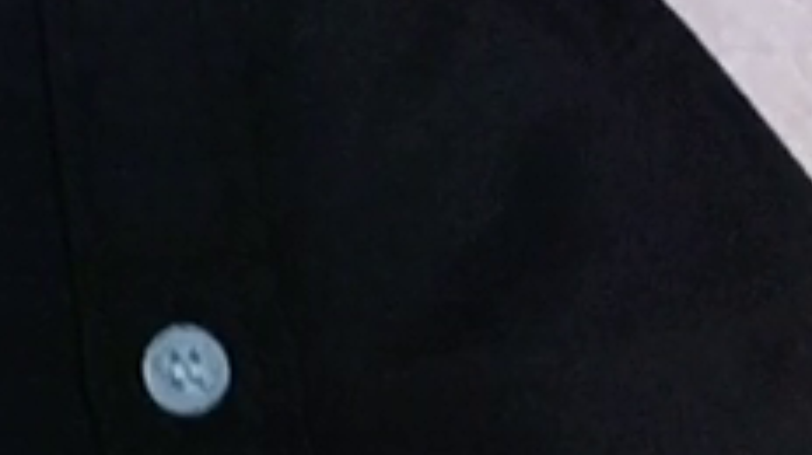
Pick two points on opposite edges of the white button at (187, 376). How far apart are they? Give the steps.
True span: about 1.2 cm
Edges: (187, 327), (187, 414)
Apparent span = 414 - 327 = 87 px
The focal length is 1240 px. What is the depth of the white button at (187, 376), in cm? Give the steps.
Distance from the camera = focal length * true span / apparent span = 1240 * 1.2 / 87 = 17.1 cm
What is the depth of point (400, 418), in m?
0.168
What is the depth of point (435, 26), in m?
0.204
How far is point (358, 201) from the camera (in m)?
0.182
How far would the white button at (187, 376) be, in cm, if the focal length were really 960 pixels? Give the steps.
Distance from the camera = focal length * true span / apparent span = 960 * 1.2 / 87 = 13.2 cm
